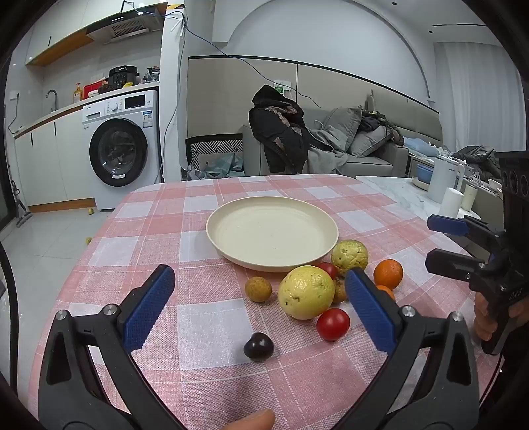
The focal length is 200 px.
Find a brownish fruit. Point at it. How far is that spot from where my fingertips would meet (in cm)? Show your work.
Where the fingertips would meet: pixel (258, 260), depth ≈ 13.1 cm
Brownish fruit: pixel (258, 288), depth ≈ 19.0 cm
Ahead = object depth - fingertip depth = 19.0 - 13.1 = 5.9 cm
Right of the fingertips ≈ 0.0 cm
Down from the fingertips ≈ 4.6 cm
Distance = √(ahead² + right² + down²) = √(5.9² + 0.0² + 4.6²) = 7.5 cm
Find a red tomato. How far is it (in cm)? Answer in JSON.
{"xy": [333, 324], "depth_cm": 14.5}
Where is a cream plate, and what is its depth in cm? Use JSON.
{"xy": [261, 233], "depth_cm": 31.5}
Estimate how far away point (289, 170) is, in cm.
116.4
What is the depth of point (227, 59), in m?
1.49
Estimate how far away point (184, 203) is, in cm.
41.5
